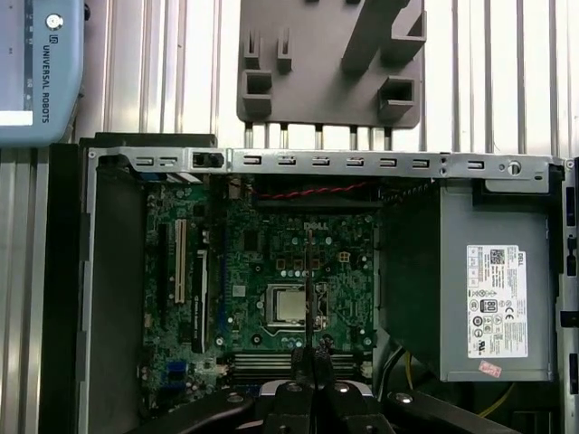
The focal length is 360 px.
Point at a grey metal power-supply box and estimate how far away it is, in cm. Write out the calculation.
Pixel: (459, 325)
Opposite edges: (467, 182), (469, 380)
Apparent size = sqrt((469 - 467)^2 + (380 - 182)^2) = 198 px
Real size ≈ 13.7 cm
Depth = focal length * real size / apparent size = 360 * 13.7 / 198 = 24.9 cm
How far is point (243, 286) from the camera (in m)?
0.383
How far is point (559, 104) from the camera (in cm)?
41.6
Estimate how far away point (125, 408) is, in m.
0.329
